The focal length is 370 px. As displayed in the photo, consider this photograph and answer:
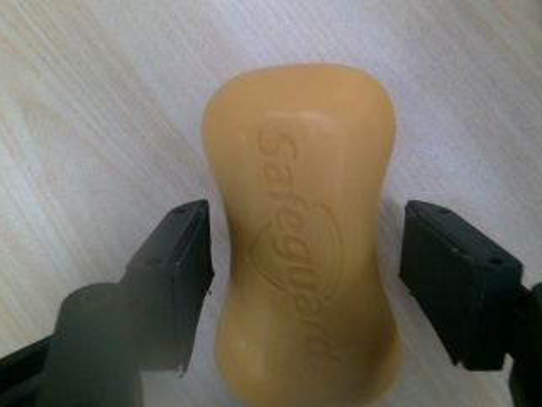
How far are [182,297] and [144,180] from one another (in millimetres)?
62

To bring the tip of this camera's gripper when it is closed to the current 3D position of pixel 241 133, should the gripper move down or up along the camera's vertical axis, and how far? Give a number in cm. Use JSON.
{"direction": "up", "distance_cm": 2.3}

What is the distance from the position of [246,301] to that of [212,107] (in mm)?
48

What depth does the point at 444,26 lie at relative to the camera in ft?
0.36

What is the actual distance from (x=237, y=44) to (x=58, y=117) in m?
0.07

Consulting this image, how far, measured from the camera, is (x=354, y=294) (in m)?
0.08

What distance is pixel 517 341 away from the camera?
2.60 inches

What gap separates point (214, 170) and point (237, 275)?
2.3cm

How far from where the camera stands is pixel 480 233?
0.251 ft

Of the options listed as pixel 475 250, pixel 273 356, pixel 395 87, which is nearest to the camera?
pixel 475 250

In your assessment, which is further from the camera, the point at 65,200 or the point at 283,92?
the point at 65,200

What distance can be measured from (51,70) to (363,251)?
11.7 cm

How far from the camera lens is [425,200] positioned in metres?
0.11

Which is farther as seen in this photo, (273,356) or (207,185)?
(207,185)

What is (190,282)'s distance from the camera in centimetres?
7.8

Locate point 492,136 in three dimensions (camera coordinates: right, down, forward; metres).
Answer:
(0.067, -0.020, 0.110)

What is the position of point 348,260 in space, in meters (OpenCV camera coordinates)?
(0.018, 0.013, 0.085)

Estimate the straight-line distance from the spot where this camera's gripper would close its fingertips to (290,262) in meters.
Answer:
0.03

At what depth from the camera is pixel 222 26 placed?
0.382 ft

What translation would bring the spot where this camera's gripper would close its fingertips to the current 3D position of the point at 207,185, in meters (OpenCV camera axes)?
(-0.031, -0.012, 0.008)

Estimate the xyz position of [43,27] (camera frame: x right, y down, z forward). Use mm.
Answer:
(-76, -59, 123)

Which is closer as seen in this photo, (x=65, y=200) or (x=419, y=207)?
(x=419, y=207)

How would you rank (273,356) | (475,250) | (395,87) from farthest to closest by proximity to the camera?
1. (395,87)
2. (273,356)
3. (475,250)

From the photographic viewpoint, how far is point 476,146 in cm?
11.0

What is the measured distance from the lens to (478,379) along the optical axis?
0.12 m

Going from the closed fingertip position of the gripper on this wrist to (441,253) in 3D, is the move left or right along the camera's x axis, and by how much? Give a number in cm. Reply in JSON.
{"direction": "right", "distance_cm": 2.5}

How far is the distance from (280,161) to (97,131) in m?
0.07
